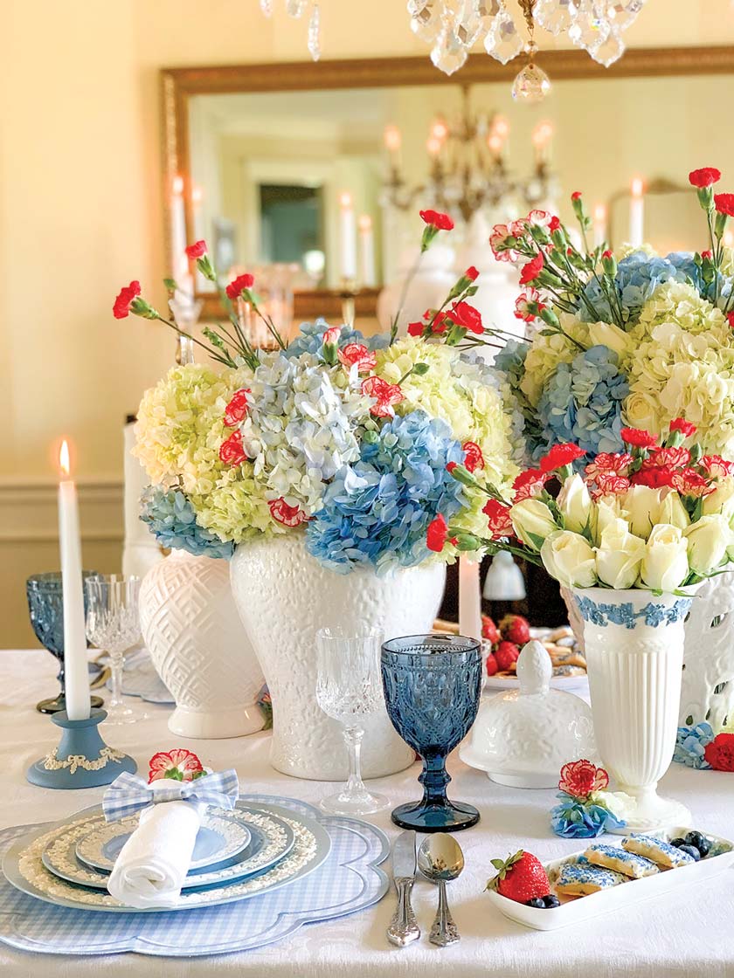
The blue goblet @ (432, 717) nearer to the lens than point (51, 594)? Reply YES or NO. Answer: YES.
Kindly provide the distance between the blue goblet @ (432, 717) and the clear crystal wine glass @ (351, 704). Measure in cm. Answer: The vector from the blue goblet @ (432, 717) to the clear crystal wine glass @ (351, 704) has a length of 10 cm.
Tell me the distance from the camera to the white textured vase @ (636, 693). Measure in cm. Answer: Seen from the camera, the white textured vase @ (636, 693) lies at a depth of 154 cm.
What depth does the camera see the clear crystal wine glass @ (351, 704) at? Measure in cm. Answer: The z-distance from the camera to the clear crystal wine glass @ (351, 704) is 162 cm.
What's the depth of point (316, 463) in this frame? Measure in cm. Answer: The distance between the lens and point (316, 463) is 162 cm.
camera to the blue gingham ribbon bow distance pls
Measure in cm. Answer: Along the camera's viewing axis, the blue gingham ribbon bow is 151 cm out.
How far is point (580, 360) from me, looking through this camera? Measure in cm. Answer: The camera sees point (580, 360) at a depth of 176 cm.
